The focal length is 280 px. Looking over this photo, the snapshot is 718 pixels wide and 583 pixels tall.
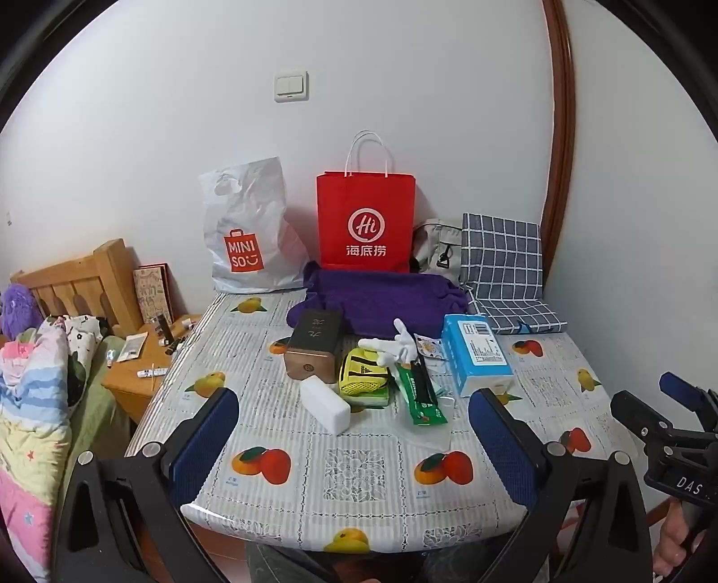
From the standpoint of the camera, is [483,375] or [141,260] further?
[141,260]

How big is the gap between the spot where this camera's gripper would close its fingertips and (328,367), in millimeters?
300

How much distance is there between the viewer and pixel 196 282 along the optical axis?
0.830m

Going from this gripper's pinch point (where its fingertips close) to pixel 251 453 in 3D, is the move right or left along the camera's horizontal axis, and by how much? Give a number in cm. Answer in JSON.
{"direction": "left", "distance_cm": 14.2}

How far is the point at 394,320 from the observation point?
1.718ft

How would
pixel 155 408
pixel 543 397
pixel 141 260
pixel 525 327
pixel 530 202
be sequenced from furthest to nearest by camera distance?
pixel 141 260, pixel 530 202, pixel 525 327, pixel 543 397, pixel 155 408

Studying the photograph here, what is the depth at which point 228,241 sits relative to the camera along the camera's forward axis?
1.837ft

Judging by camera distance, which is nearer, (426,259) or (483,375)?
(483,375)

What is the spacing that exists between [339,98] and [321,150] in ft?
0.504

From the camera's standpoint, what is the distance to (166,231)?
2.370 feet

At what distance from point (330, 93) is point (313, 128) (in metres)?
0.108

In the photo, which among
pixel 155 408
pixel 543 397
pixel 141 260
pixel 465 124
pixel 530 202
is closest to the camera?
pixel 155 408

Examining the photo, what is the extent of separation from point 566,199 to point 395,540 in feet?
3.153

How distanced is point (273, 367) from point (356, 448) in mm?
210

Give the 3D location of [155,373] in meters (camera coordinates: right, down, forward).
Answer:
(-0.568, 0.176, 0.626)

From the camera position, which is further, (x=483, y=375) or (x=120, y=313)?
(x=120, y=313)

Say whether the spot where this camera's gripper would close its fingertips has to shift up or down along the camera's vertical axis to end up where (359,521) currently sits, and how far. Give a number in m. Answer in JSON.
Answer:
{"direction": "down", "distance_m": 0.214}

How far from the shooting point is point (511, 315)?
0.572 metres

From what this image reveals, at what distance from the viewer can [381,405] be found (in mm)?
407

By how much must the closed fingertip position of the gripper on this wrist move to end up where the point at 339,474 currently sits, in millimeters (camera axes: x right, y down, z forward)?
(-19, 176, 182)

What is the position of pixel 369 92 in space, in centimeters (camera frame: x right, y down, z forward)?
(3.7, -56.6, 54.4)

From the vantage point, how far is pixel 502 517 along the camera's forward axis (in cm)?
24.3

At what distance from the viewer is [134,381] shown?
594mm

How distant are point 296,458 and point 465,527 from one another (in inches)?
9.47

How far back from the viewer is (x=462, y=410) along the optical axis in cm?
39.1

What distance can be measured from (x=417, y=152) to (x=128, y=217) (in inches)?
37.74

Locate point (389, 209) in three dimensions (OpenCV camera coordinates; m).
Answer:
(0.082, -0.238, 0.608)
